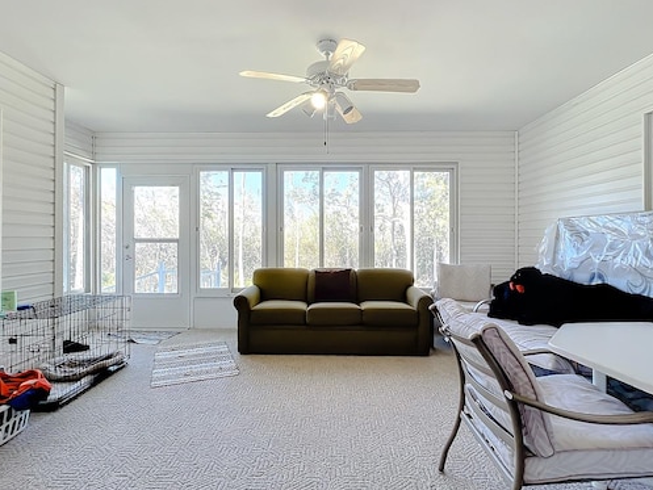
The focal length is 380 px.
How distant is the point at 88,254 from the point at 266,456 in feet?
14.3

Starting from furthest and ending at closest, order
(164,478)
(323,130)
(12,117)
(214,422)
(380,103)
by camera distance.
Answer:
(323,130) → (380,103) → (12,117) → (214,422) → (164,478)

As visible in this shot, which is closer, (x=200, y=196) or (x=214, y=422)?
(x=214, y=422)

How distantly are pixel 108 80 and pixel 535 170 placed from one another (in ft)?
15.5

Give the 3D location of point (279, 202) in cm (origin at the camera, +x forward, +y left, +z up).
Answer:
(523, 64, 57)

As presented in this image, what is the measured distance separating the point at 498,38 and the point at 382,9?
922 millimetres

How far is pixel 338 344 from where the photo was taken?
3.95 m

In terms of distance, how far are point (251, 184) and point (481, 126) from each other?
313 cm

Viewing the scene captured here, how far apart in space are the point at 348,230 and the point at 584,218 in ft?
8.89

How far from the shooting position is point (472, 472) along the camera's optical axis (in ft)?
6.31

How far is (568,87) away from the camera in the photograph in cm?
356

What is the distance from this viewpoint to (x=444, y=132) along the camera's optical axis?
16.7 ft

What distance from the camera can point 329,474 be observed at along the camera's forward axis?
1.92m

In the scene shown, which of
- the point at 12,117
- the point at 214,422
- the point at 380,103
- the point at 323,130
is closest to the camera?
the point at 214,422

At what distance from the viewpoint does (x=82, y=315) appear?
463cm

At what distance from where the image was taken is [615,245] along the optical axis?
9.73ft

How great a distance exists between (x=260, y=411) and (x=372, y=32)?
8.91 feet

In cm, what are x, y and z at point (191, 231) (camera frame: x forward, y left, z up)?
(526, 184, 18)

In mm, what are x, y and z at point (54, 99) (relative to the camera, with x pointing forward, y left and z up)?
(3683, 2561, 1376)

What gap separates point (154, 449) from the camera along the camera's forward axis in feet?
7.14

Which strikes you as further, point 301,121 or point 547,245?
point 301,121

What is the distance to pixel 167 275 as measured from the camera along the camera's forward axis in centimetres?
530

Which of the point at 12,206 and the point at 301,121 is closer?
the point at 12,206
